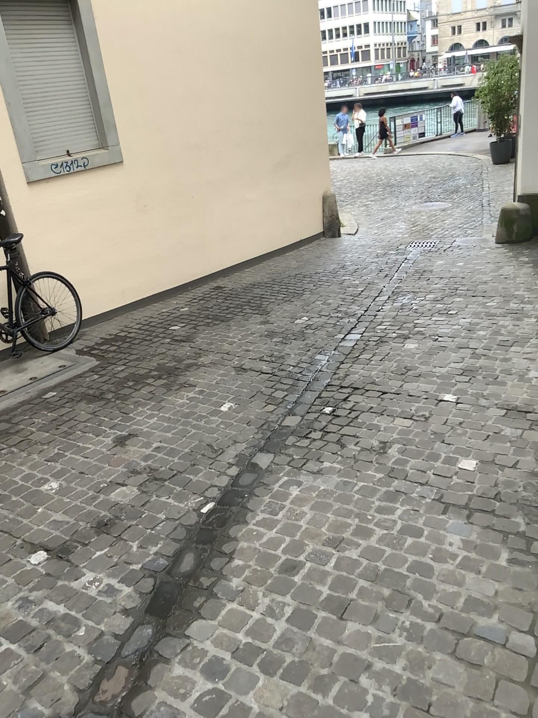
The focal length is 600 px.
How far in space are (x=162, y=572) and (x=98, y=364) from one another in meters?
2.66

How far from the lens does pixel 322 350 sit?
4605 mm

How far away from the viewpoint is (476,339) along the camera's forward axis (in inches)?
175

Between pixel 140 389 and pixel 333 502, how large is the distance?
1952 mm

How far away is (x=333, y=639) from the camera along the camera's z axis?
1.95 meters

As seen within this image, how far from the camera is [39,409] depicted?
4000 millimetres

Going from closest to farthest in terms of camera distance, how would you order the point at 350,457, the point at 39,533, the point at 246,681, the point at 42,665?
1. the point at 246,681
2. the point at 42,665
3. the point at 39,533
4. the point at 350,457

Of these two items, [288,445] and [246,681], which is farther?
[288,445]

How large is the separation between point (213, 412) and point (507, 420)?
1728 millimetres

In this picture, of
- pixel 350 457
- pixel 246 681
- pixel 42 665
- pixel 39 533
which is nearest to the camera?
pixel 246 681

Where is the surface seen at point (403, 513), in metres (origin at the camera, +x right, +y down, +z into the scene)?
(0.58, 0.70, 2.56)

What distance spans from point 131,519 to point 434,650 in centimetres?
145

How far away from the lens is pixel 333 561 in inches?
91.5

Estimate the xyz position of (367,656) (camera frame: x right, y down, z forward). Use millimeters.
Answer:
(312, 958, 1874)

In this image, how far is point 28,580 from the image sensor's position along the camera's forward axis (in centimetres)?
240

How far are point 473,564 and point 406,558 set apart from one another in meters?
0.24

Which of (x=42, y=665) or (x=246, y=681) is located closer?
(x=246, y=681)

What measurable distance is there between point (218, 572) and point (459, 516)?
1022mm

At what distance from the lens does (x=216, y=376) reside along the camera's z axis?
4328 millimetres

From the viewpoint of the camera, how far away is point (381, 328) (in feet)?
16.1

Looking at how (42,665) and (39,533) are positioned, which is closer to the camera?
(42,665)

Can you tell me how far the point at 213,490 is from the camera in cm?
291

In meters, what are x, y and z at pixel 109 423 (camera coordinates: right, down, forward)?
(-0.99, 0.45, 3.71)
